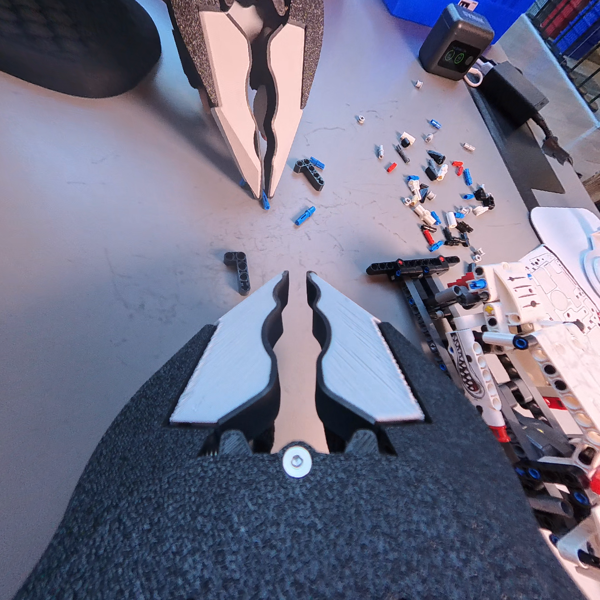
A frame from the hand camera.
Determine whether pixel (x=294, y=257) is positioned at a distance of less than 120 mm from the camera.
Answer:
No.
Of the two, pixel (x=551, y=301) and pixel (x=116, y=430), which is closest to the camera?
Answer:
Pixel (x=116, y=430).
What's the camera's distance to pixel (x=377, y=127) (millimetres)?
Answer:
Around 296 mm.
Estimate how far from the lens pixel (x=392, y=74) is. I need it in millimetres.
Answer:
Around 347 mm.
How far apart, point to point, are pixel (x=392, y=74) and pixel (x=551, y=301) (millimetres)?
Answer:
Around 353 mm.
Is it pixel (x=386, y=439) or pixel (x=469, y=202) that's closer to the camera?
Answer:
Pixel (x=386, y=439).
